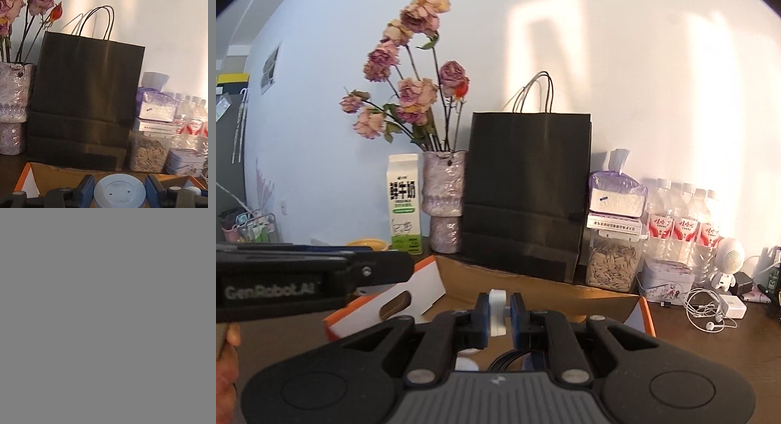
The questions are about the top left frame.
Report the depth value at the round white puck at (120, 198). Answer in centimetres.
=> 12.6 cm
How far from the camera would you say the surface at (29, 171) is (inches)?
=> 13.3 in
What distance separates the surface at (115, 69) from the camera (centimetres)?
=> 51.3 cm
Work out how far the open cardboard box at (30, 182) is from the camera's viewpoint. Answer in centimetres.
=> 33.4 cm
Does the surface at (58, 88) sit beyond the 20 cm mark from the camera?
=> Yes
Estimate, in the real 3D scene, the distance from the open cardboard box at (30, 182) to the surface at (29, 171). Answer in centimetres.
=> 1.9 cm
